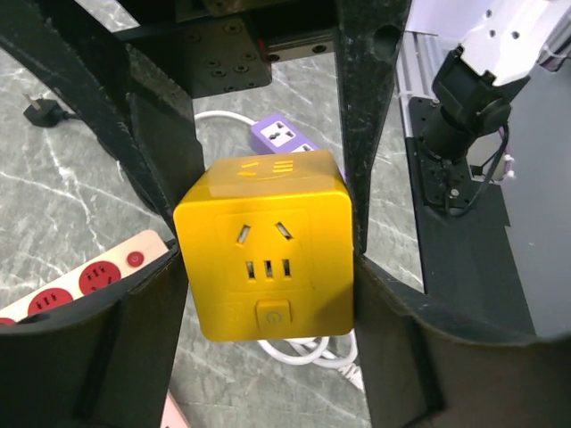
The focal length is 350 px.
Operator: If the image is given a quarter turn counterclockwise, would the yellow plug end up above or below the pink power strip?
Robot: Above.
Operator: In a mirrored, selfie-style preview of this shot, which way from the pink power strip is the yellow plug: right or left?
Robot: Left.
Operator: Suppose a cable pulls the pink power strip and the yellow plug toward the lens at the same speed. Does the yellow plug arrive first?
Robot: Yes.
